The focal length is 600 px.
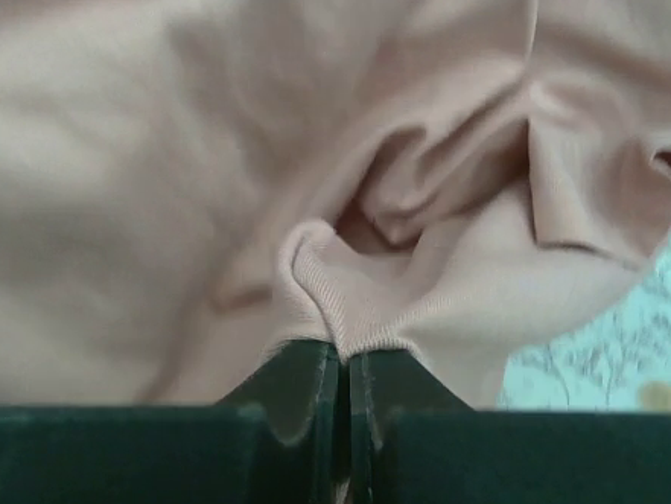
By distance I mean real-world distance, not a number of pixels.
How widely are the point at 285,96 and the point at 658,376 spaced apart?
50.4 centimetres

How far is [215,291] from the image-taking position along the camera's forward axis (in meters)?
0.156

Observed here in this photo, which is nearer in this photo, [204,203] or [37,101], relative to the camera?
[37,101]

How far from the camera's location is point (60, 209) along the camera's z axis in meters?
0.130

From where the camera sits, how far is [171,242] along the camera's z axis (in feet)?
0.483

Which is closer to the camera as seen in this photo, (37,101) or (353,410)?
(353,410)

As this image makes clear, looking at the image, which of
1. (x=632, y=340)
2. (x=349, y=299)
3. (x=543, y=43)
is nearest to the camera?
(x=349, y=299)

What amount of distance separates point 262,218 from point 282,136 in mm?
22

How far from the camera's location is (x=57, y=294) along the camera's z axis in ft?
0.459

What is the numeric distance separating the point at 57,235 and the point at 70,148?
0.019m

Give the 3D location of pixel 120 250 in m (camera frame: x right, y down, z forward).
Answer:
(-0.050, 0.000, 0.142)

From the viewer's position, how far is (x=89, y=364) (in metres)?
0.149

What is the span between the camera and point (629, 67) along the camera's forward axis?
0.175 meters

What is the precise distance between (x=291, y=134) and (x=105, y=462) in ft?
0.424

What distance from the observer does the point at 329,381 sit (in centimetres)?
9.0

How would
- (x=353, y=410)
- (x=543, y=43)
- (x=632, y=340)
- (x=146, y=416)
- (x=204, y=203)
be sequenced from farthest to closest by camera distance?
(x=632, y=340)
(x=543, y=43)
(x=204, y=203)
(x=353, y=410)
(x=146, y=416)

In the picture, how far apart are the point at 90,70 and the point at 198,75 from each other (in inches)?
0.92

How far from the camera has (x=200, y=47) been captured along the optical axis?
0.135 metres

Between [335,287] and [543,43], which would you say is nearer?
[335,287]

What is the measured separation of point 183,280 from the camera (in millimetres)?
152

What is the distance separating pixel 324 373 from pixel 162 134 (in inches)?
2.98

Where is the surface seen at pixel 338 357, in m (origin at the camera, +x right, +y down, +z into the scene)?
(0.001, 0.017, 0.100)

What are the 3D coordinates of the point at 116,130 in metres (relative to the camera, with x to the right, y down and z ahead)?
(-0.049, -0.027, 0.134)
